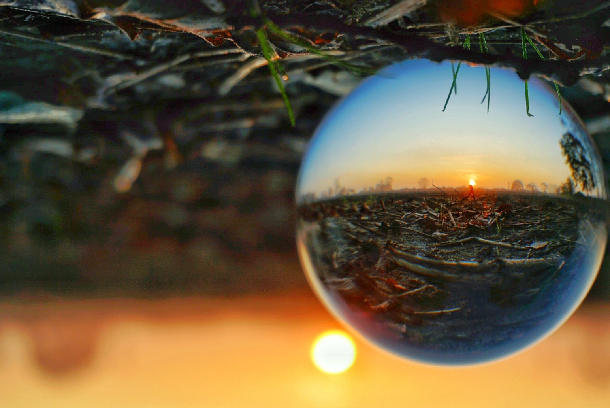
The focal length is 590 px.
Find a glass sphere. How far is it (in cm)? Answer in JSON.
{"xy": [450, 212], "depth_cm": 14.6}
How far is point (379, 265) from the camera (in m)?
0.155
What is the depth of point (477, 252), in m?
0.149
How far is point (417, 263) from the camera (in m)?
0.152
